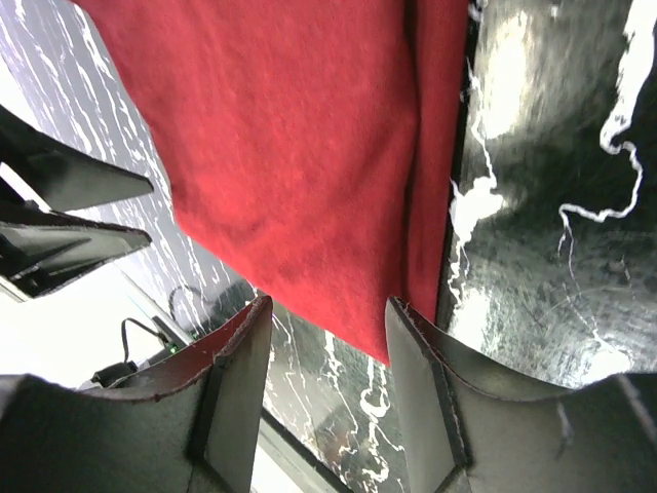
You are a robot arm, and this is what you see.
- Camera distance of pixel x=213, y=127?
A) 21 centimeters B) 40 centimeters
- A)
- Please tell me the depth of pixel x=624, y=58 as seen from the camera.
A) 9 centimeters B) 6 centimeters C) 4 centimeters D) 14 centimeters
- A)
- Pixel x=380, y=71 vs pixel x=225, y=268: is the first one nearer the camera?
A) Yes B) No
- A)
